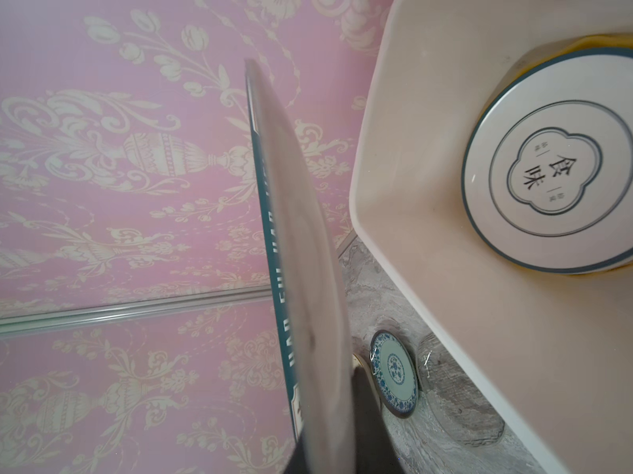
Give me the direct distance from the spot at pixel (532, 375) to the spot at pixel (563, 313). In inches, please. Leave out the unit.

3.3

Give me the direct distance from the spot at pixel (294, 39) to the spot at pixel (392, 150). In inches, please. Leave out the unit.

6.1

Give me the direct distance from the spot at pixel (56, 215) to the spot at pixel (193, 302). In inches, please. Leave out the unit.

18.9

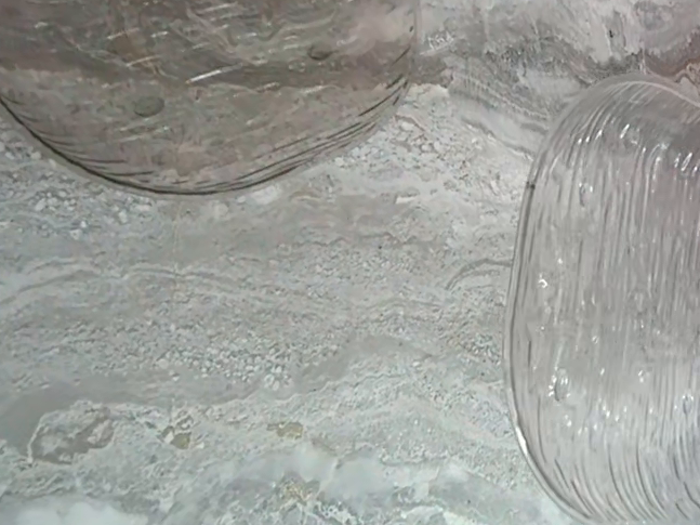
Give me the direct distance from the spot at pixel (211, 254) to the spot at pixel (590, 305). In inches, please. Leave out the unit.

6.3

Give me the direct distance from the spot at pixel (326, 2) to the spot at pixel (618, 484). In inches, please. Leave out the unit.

9.2

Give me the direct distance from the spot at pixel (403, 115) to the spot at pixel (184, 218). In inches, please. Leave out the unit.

3.5

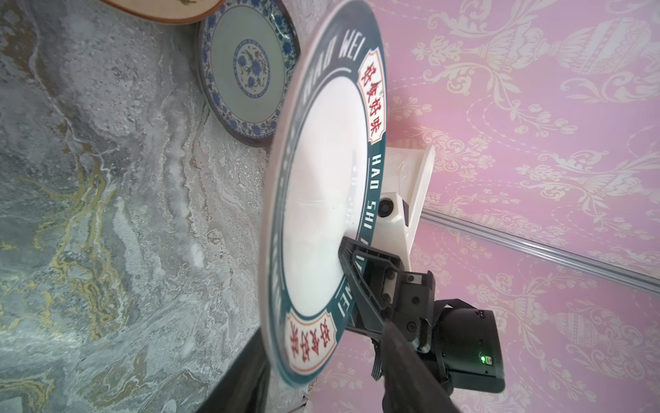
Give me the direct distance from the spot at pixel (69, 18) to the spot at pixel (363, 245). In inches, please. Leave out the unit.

9.4

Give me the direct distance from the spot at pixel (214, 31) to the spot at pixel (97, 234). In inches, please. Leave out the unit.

7.4

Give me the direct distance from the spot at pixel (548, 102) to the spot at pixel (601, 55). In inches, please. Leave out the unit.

3.5

